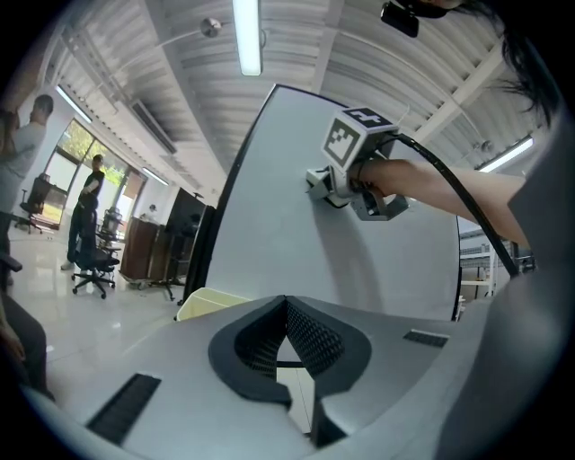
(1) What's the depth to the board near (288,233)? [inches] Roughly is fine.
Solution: 12
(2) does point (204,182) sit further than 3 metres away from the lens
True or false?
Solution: True.
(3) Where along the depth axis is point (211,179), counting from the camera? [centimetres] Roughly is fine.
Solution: 361
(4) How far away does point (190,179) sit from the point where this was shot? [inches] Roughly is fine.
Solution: 141
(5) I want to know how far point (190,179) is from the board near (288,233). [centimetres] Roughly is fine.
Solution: 465
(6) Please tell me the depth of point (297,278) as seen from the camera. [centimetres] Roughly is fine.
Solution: 28
